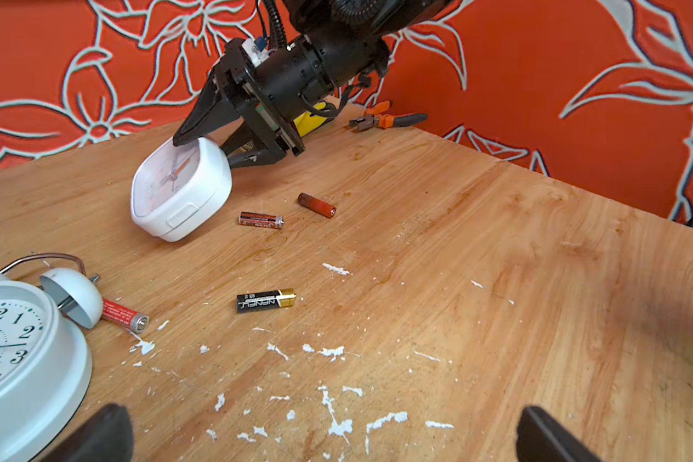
How much jaw opening does the white alarm located at x=180, y=185 require?
Answer:
0.101 m.
Checking: how far is the white alarm located at x=180, y=185 from my camera right now?
Answer:
0.357 m.
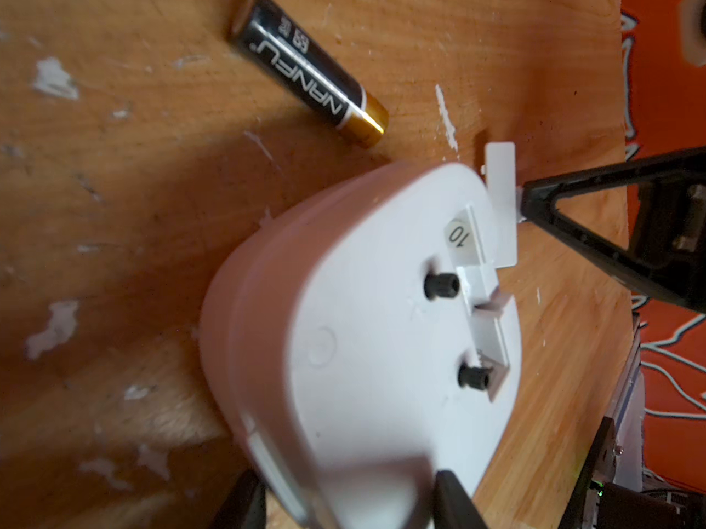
How much jaw opening does the black-and-gold AA battery located at x=269, y=37 require?
Answer:
0.013 m.
Checking: how far is the black-and-gold AA battery located at x=269, y=37 from my camera right now?
Answer:
0.088 m.
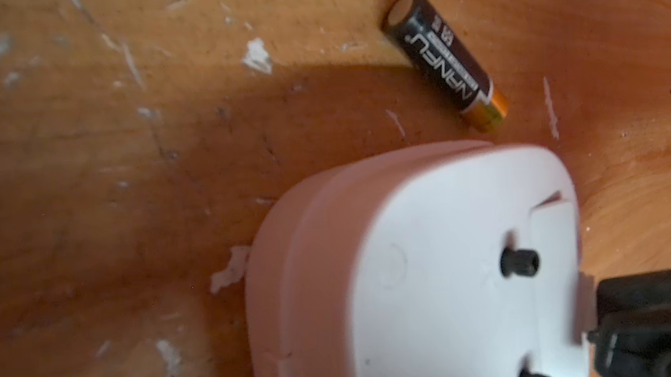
Checking: how far is the black-and-gold AA battery located at x=417, y=28 from my camera right now?
Answer:
0.112 m.
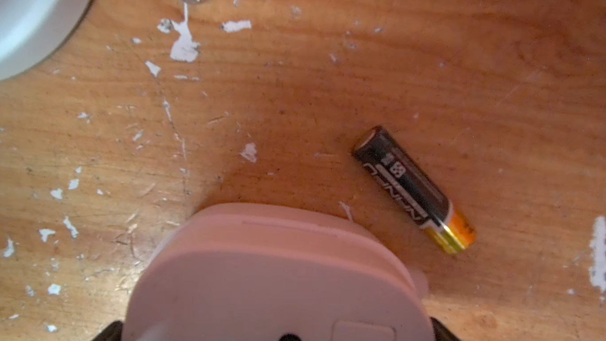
Checking: how far is the black-and-gold battery located at x=395, y=170 from my camera right now?
Answer:
0.099 m.
